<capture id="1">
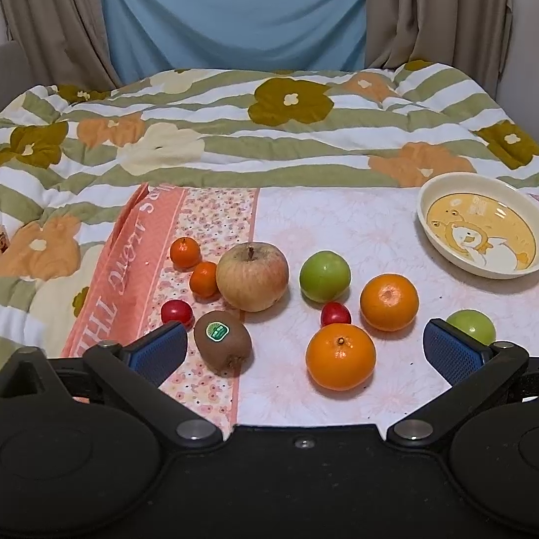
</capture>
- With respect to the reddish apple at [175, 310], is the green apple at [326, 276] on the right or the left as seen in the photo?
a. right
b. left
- a. right
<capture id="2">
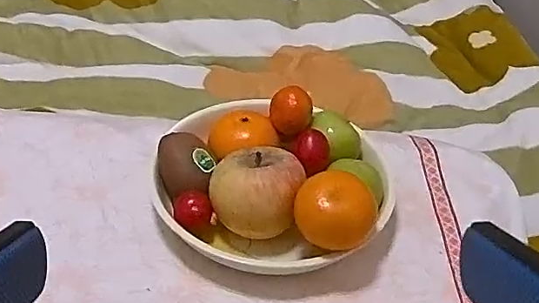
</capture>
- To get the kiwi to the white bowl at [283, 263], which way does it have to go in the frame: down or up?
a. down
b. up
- a. down
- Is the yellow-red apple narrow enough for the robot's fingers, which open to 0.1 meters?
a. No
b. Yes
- b. Yes
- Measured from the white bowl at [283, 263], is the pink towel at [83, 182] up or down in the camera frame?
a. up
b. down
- a. up
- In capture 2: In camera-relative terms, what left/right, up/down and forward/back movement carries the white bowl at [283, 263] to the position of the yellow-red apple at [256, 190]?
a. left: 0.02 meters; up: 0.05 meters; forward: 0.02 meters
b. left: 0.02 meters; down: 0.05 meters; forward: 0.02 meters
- a. left: 0.02 meters; up: 0.05 meters; forward: 0.02 meters
